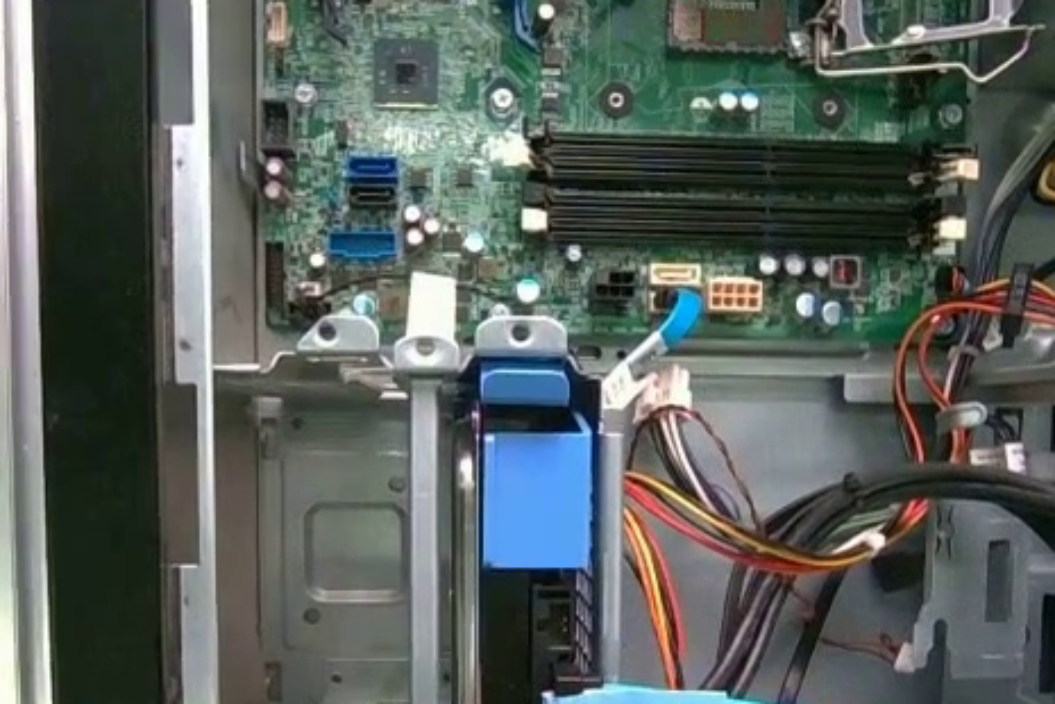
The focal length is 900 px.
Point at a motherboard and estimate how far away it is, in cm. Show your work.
Position in the image: (588, 126)
Endpoints: (259, 133), (963, 139)
Apparent span = sqrt((963 - 259)**2 + (139 - 133)**2) = 704 px
Real span ~ 24.4 cm
Depth = focal length * real span / apparent span = 900 * 24.4 / 704 = 31.2 cm
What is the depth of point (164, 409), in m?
0.157
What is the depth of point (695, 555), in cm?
33.0
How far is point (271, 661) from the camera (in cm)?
32.6
